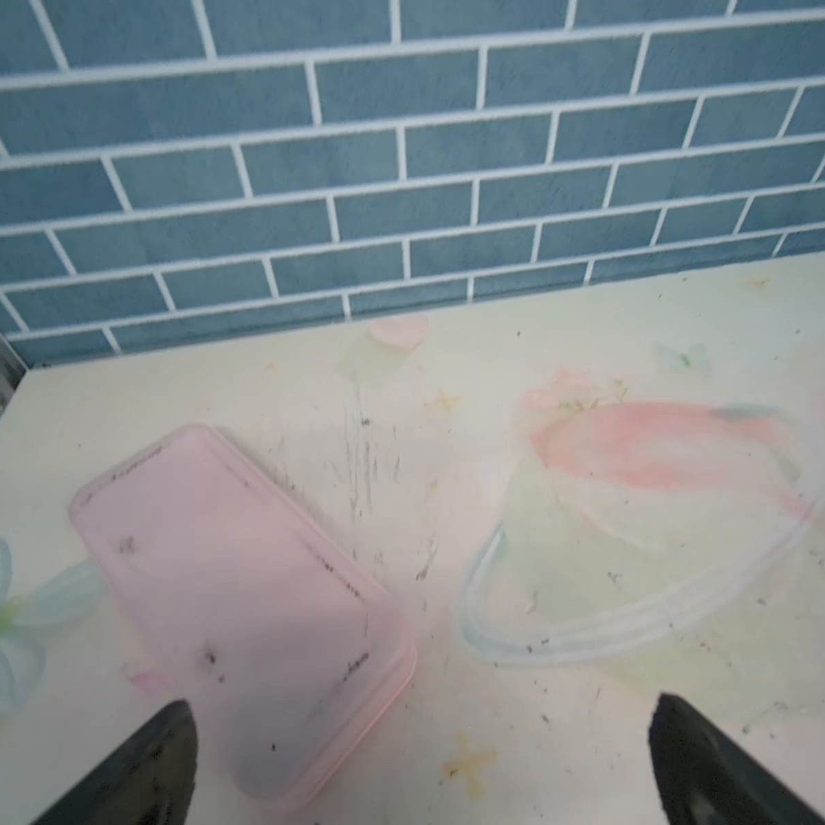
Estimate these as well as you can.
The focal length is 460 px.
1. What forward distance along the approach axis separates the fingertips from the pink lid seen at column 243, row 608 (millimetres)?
105 mm
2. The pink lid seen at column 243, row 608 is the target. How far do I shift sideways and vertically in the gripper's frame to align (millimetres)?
Left by 82 mm, down by 74 mm
